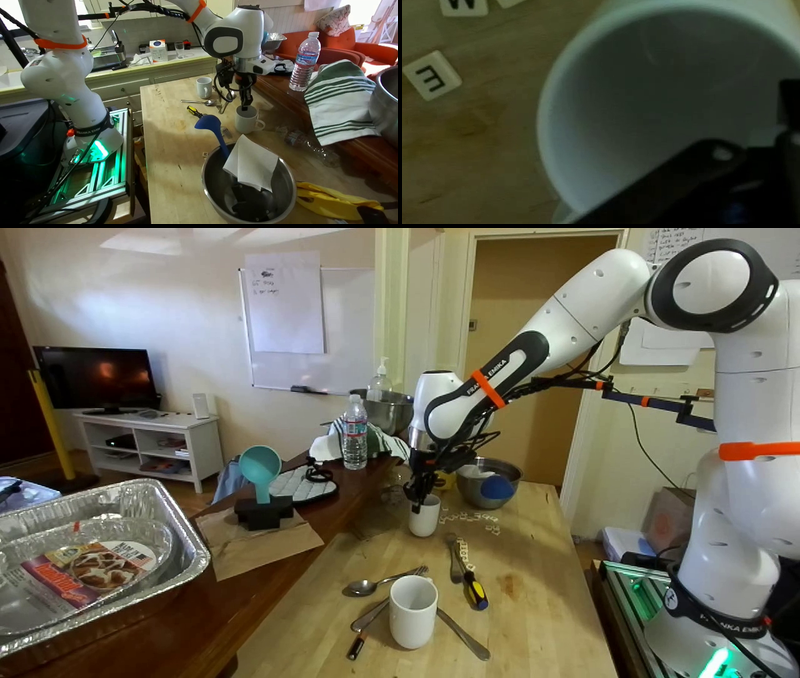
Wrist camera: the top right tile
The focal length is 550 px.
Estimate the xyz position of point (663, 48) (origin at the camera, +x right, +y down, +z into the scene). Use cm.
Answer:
(2.6, -2.7, 23.1)

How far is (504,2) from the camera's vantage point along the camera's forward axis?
9.51 inches

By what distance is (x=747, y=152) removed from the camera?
0.12 meters

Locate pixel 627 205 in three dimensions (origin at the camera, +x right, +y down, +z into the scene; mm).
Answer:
(5, 17, 106)

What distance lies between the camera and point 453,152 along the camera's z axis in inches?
11.37

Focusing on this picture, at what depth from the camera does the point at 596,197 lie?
0.556 ft

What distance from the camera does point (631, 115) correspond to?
0.20 m

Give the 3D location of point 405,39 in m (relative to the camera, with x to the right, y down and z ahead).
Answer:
(-0.083, -0.032, 0.261)

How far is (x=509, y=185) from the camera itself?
0.969 ft

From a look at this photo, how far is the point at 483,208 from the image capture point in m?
0.30

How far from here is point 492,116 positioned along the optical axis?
0.28 m

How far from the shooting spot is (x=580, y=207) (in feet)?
0.54
